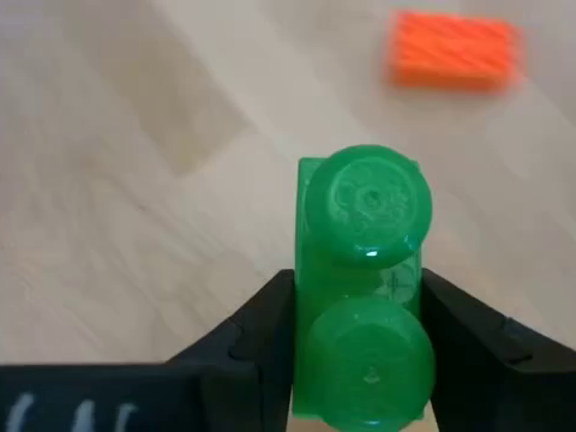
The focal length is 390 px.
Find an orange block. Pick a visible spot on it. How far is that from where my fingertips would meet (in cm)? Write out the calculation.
Where the fingertips would meet: at (351, 285), depth: about 10.9 cm
Orange block: at (451, 52), depth: about 18.9 cm
Forward = object depth - fingertip depth = 18.9 - 10.9 = 8.0 cm
Right of the fingertips: about 5.7 cm
Down from the fingertips: about -10.0 cm
Distance = sqrt(forward^2 + right^2 + down^2) = sqrt(8.0^2 + 5.7^2 + (-10.0)^2) = 14.0 cm
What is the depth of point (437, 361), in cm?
8.2
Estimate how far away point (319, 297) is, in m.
0.092
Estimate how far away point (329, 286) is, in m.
0.092
